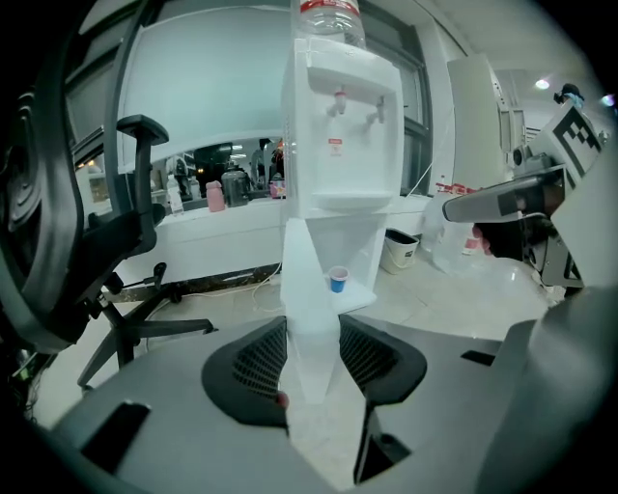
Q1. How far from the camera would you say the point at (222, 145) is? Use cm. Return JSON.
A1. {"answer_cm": 70.8}

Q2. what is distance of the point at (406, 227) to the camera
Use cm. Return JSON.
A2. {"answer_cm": 93.8}

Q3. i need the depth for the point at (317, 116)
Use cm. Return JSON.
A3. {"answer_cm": 26.0}

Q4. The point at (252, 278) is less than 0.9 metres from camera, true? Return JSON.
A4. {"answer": true}

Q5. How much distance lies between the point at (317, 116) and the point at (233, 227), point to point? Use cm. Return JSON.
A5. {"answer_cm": 51.5}

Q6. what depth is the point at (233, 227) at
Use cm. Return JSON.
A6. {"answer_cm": 58.1}

